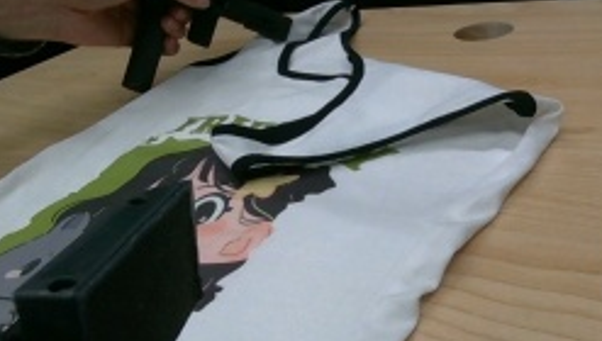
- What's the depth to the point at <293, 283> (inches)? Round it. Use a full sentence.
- The camera is separated from the point at <293, 283> by 8 in.
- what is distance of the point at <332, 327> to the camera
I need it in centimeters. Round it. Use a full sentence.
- The point at <332, 327> is at a depth of 19 cm.
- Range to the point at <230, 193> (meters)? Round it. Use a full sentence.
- Seen from the camera, the point at <230, 193> lies at a depth of 0.29 m.
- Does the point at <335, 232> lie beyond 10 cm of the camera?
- yep
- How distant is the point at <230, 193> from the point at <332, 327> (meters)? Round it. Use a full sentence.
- The segment joining the point at <332, 327> and the point at <230, 193> has a length of 0.12 m.
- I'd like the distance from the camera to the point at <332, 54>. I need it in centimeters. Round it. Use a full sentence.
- The range from the camera to the point at <332, 54> is 46 cm.
